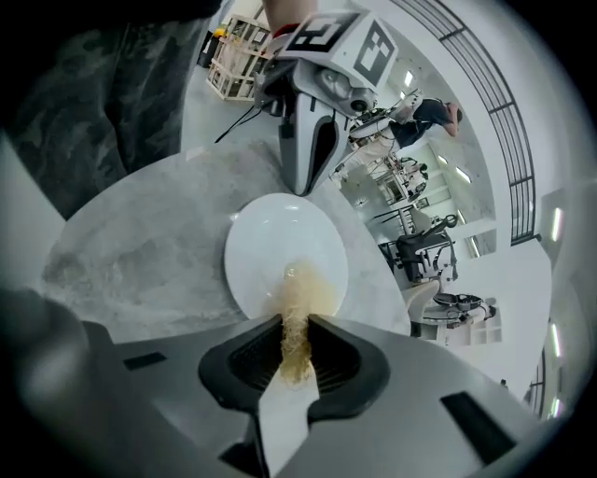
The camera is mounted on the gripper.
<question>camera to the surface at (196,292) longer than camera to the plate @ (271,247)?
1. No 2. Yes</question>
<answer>1</answer>
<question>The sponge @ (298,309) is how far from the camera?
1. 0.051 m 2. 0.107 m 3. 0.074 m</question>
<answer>2</answer>
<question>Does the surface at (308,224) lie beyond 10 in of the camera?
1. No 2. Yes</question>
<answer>1</answer>
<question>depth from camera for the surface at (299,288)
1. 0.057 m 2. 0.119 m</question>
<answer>2</answer>
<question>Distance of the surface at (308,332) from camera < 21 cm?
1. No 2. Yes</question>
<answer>2</answer>
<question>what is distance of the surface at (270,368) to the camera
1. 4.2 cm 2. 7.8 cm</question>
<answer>2</answer>
